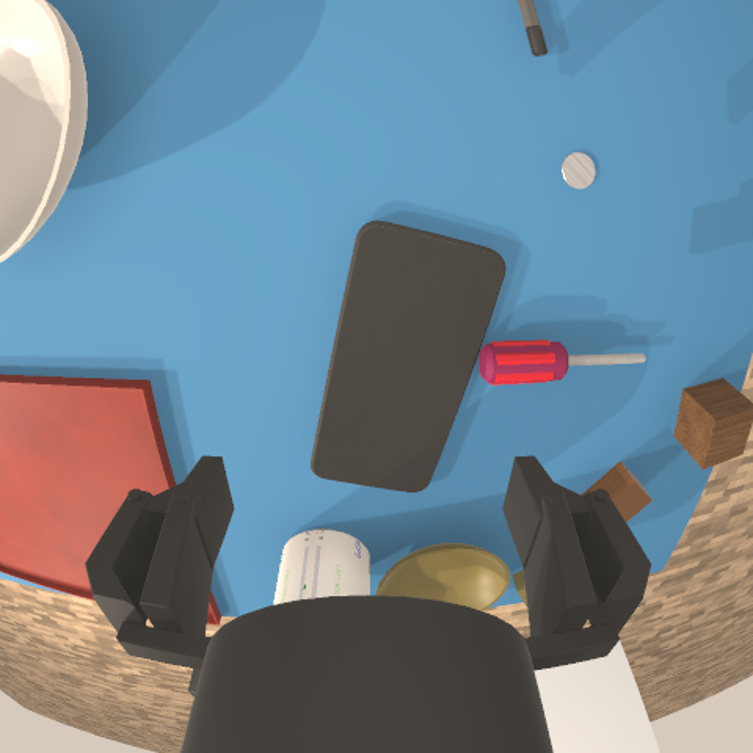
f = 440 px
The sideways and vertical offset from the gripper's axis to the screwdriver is nine centimetres right and one centimetre up.
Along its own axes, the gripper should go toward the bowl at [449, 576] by seven centimetres right and nineteen centimetres down.
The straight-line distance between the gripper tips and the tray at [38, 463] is thirty centimetres.
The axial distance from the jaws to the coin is eleven centimetres.
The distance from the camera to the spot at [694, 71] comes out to fifteen centimetres.
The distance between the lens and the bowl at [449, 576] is thirty-two centimetres.
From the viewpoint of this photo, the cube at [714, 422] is twenty-one centimetres away.
